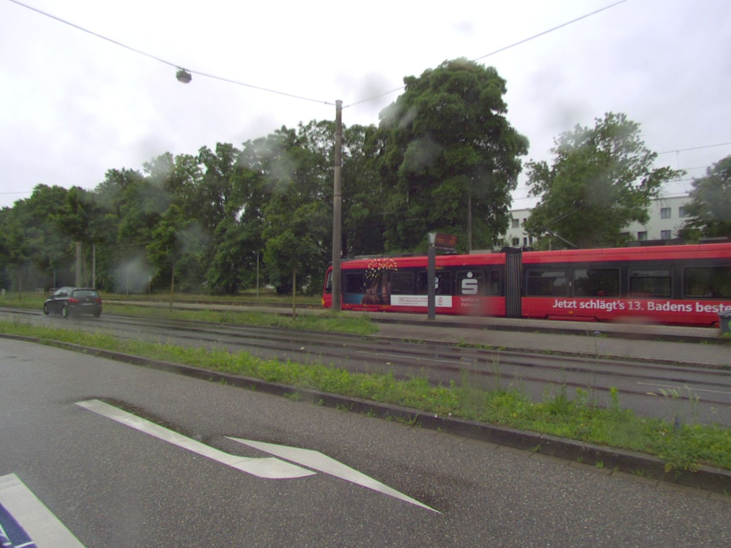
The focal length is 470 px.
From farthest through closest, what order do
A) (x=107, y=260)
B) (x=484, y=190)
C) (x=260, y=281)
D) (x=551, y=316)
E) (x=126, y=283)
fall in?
(x=107, y=260)
(x=126, y=283)
(x=260, y=281)
(x=484, y=190)
(x=551, y=316)

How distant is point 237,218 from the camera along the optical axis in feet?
169

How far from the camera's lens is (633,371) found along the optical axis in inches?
745

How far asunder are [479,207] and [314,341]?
28060 millimetres

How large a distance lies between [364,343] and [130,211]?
2100 inches

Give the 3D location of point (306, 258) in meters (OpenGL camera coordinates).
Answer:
(-2.28, 0.59, -18.05)

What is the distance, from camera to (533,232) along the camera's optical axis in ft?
213

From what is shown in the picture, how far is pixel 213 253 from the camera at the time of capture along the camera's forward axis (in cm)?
5187

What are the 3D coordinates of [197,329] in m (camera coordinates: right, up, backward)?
(-8.09, -2.57, -22.22)

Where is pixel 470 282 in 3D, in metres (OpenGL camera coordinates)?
(5.26, -0.43, -23.56)

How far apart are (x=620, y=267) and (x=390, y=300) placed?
11594 millimetres

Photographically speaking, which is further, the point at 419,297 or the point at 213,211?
the point at 213,211

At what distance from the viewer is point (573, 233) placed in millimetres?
46669

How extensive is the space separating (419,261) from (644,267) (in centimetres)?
1057

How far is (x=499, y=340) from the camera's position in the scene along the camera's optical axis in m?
13.8

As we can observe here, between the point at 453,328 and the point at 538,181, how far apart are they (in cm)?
4549

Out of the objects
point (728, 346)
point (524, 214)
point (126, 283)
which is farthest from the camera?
point (524, 214)

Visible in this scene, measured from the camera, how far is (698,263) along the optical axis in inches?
703

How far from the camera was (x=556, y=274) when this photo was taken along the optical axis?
2101cm

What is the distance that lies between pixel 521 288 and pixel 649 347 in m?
9.77

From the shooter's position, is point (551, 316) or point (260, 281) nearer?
point (551, 316)

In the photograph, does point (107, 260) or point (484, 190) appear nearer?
point (484, 190)

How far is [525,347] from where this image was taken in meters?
12.8
